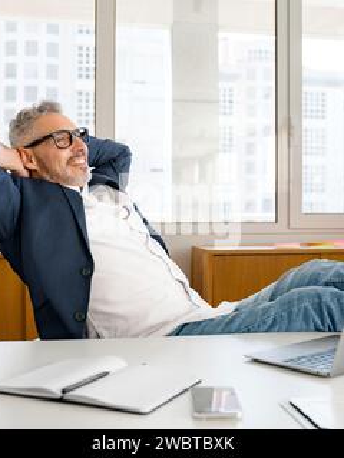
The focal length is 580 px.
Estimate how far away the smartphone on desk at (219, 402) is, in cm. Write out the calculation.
Opposite edges: (191, 402), (240, 403)
True span ≈ 6.6 cm
Span in pixels = √((240 − 191)² + (403 − 402)²) = 49 px
Distance = focal length × true span / span in pixels = 580 × 6.6 / 49 = 78.1 cm
